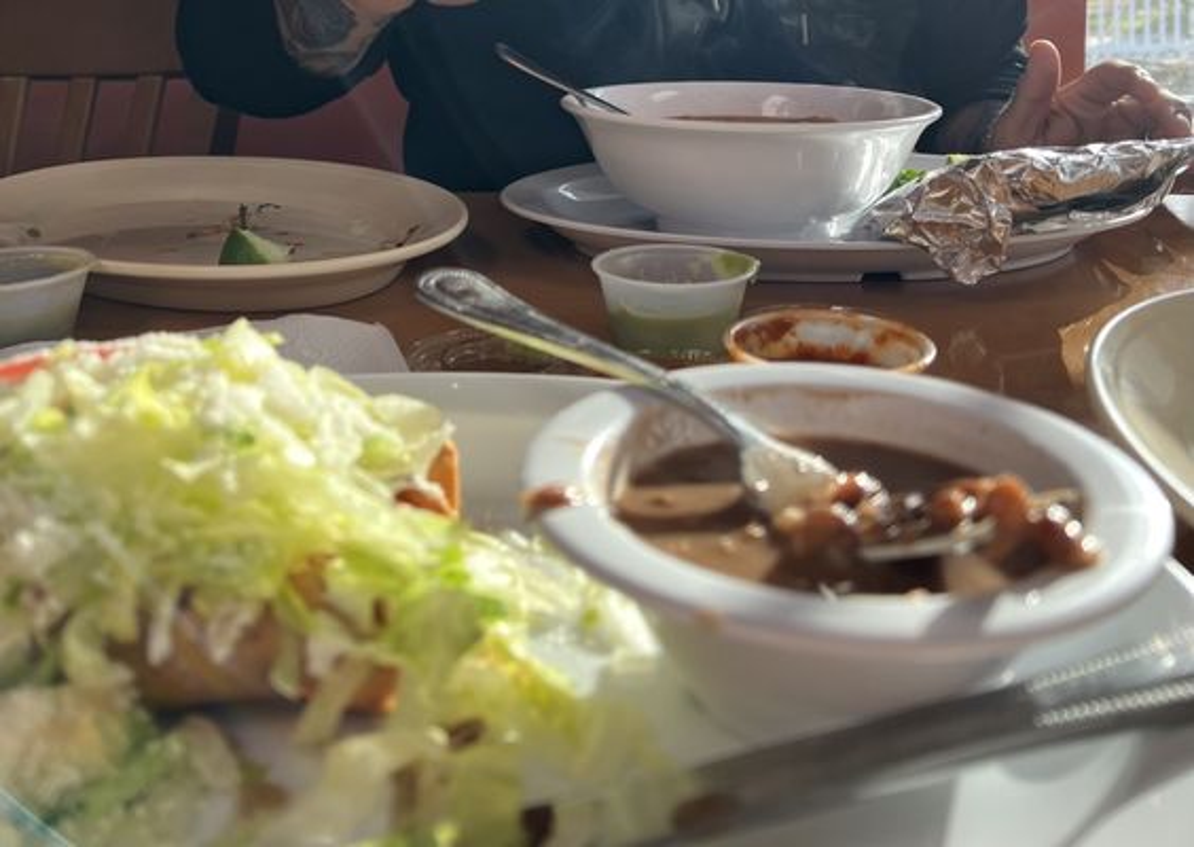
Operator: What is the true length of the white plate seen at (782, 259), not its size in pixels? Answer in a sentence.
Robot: From one end to the other, the white plate seen at (782, 259) is roughly 23.9 centimeters.
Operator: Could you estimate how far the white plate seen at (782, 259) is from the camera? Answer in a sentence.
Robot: The distance between the lens and the white plate seen at (782, 259) is 72.1 centimeters.
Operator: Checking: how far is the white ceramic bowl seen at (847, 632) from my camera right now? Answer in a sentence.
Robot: In camera coordinates, the white ceramic bowl seen at (847, 632) has a depth of 38.9 centimeters.
